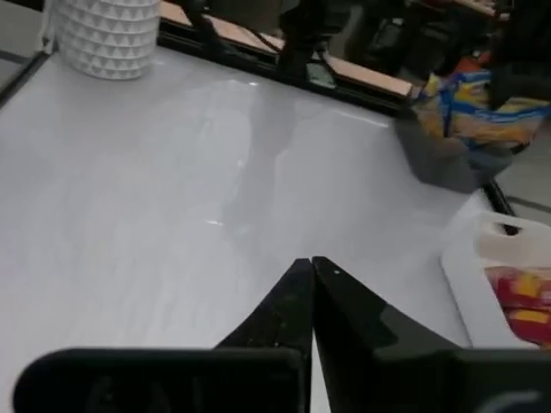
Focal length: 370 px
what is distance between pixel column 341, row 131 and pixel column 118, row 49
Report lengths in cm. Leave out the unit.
35.2
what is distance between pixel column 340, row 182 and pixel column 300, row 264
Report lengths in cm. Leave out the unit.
43.8
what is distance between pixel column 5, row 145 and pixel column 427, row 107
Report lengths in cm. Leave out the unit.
58.1
